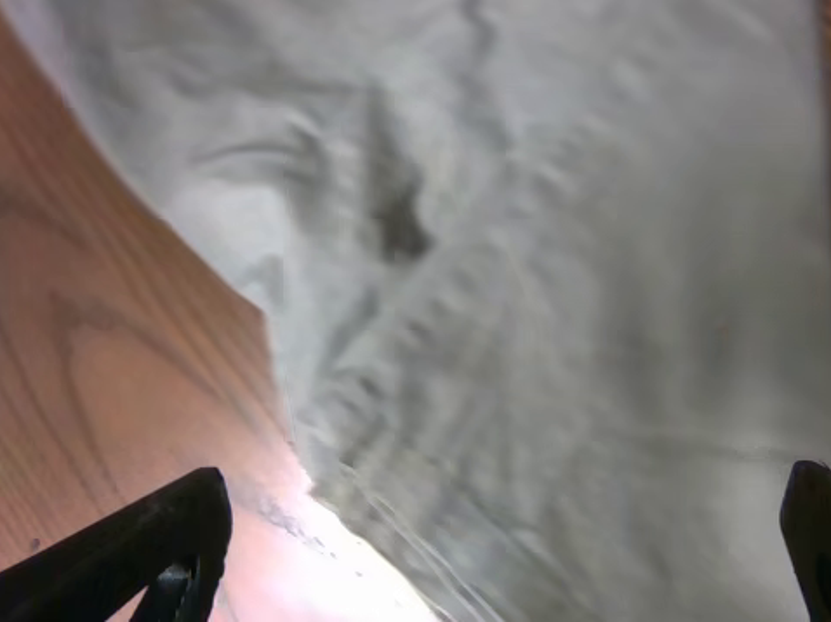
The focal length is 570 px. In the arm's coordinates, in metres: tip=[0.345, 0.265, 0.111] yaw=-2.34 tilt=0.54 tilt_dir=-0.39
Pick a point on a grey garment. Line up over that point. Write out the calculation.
Grey garment: at (499, 185)
Going straight down, the gripper lands at: (564, 432)
Gap right in the picture ≈ -0.021 m
Gap up in the picture ≈ 0.084 m
Picture right, in the arm's axes = (cos(yaw), sin(yaw)) = (cos(-2.34), sin(-2.34)) = (-0.696, -0.718)
Picture up, in the arm's axes = (-sin(yaw), cos(yaw)) = (0.718, -0.696)
Move = gap right · picture right + gap up · picture up = -0.021 · (-0.696, -0.718) + 0.084 · (0.718, -0.696) = (0.075, -0.043) m
New position = tip + move = (0.345, 0.265) + (0.075, -0.043) = (0.420, 0.222) m
Distance to move = √(0.075² + (-0.043)²) = 0.086 m
Lined up to begin with (within 0.02 m)? 0.086 ≥ 0.02, so no
